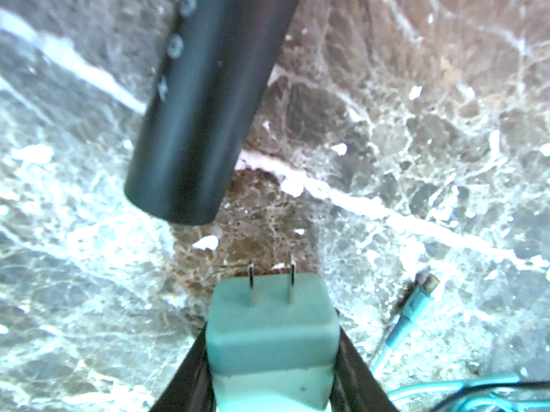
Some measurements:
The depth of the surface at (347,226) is 9.3 cm.
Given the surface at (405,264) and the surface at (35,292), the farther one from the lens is the surface at (405,264).
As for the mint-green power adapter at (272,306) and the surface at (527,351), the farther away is the surface at (527,351).
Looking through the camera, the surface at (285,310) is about 7.6 cm away.
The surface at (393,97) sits 7.8 cm from the camera.
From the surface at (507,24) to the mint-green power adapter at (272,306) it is 11.9 cm.
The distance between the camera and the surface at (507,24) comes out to 7.7 cm.
